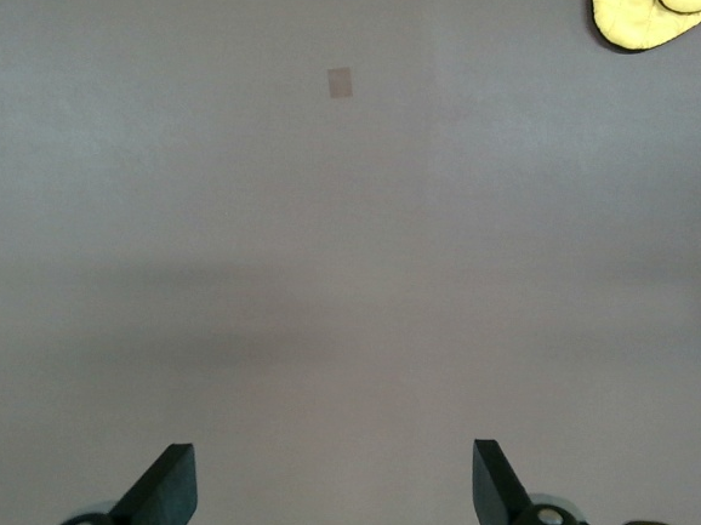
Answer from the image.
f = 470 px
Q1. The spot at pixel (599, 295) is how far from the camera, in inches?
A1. 20.7 inches

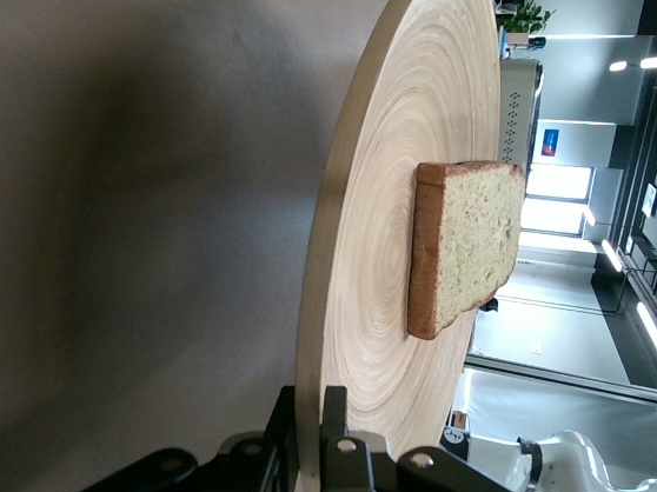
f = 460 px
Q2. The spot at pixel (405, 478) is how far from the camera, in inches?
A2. 4.2 inches

